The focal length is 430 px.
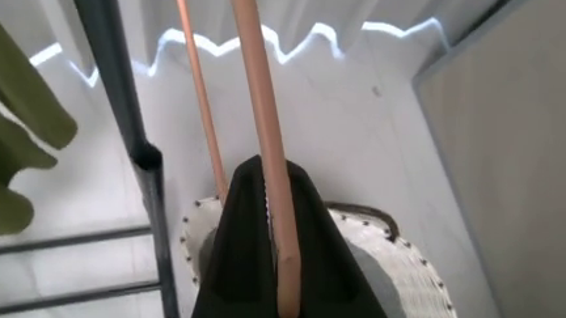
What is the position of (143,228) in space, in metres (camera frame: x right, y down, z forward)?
(-0.363, 0.180, 1.056)

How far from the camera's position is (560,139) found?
3.425ft

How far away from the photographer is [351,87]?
4.636ft

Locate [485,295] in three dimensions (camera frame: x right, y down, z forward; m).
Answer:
(0.570, 0.389, 1.250)

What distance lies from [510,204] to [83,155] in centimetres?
114.4

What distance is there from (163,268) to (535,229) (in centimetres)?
93.3

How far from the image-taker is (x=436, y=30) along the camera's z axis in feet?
5.143

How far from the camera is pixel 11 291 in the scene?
3.078ft

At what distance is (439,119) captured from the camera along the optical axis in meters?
1.388

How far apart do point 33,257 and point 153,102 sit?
0.525 m

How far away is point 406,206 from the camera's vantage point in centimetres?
129.6

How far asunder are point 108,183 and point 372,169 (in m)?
0.770

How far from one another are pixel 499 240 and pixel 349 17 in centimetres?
76.2

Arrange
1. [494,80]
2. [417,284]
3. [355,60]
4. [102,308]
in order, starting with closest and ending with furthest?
1. [417,284]
2. [102,308]
3. [494,80]
4. [355,60]

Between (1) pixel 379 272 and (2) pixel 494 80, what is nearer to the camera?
(1) pixel 379 272

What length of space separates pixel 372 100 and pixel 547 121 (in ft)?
1.604

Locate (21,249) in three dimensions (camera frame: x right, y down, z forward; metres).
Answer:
(-0.652, 0.225, 0.971)

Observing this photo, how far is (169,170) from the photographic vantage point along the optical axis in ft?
3.697

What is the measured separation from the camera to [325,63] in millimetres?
1420

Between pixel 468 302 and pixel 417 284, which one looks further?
pixel 468 302

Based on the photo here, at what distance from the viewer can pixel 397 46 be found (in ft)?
4.984

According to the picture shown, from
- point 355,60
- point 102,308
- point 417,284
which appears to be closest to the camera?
point 417,284

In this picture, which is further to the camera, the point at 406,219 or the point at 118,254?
the point at 406,219
